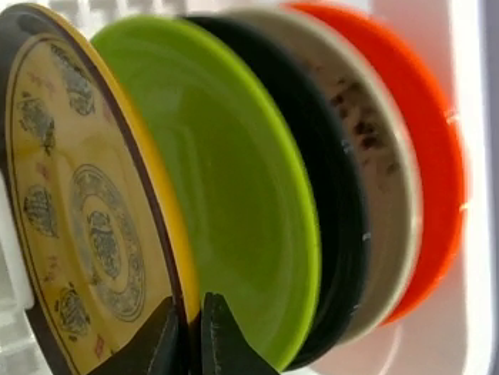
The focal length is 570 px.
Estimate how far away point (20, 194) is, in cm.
22.7
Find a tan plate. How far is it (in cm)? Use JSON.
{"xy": [340, 70], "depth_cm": 19.7}
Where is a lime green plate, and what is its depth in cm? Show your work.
Position in the image: (218, 130)
Endpoints: (162, 19), (301, 341)
Span in the image = √((301 - 162)² + (341 - 19)²) = 351 px
True span ≈ 12.2 cm
Depth = focal length × true span / span in the image = 570 × 12.2 / 351 = 19.8 cm
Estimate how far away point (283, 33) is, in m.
0.21
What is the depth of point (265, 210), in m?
0.19
